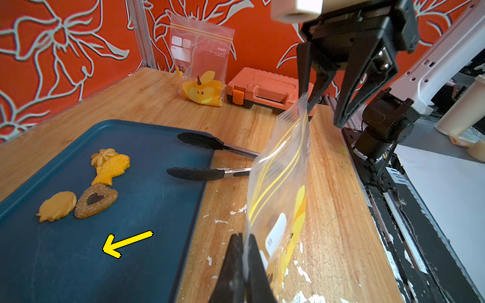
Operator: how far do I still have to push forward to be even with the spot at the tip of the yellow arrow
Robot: 0.078 m.
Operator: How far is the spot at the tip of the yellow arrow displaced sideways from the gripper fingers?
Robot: 0.183 m left.
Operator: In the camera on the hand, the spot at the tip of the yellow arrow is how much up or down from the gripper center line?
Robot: 0.124 m down.
